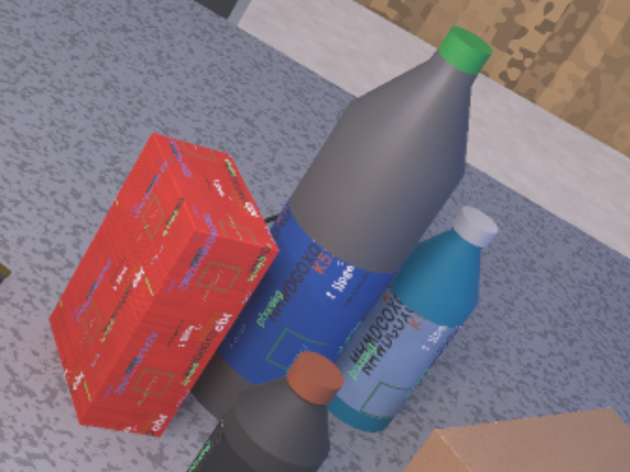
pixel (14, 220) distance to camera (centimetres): 103.1
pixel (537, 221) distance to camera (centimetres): 158.3
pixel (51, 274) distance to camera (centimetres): 100.0
